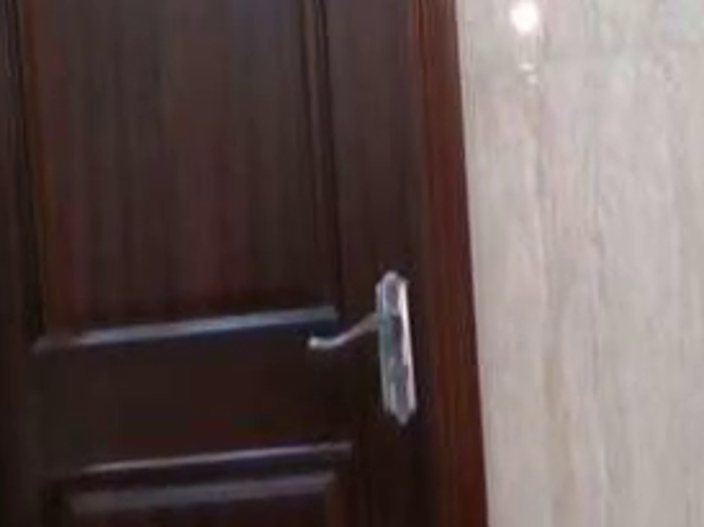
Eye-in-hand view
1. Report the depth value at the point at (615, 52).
0.949 meters
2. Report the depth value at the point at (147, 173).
1.195 meters
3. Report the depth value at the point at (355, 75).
1.121 meters
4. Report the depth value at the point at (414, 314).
1.094 meters
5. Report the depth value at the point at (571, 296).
0.961 meters
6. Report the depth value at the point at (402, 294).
1.099 meters
